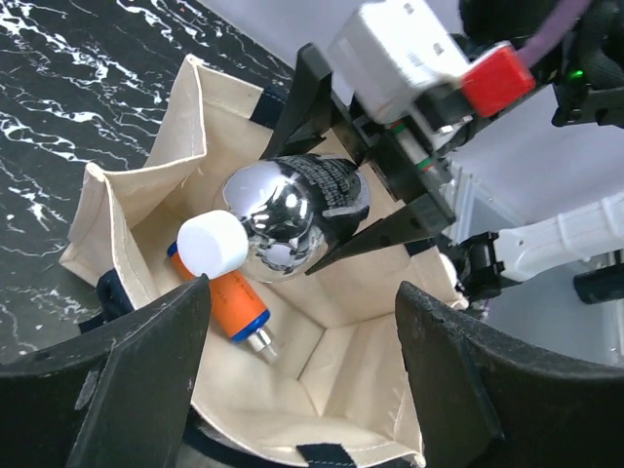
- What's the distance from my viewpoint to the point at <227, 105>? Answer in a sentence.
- The point at <227, 105> lies at roughly 314 mm from the camera.
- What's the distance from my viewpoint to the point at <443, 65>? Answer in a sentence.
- The point at <443, 65> lies at roughly 142 mm from the camera.
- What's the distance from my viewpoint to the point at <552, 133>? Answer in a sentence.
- The point at <552, 133> lies at roughly 682 mm from the camera.
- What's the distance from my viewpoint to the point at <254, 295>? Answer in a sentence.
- The point at <254, 295> lies at roughly 452 mm from the camera.
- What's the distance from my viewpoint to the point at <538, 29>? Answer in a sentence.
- The point at <538, 29> lies at roughly 188 mm from the camera.
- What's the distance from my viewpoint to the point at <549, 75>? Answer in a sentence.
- The point at <549, 75> lies at roughly 229 mm from the camera.
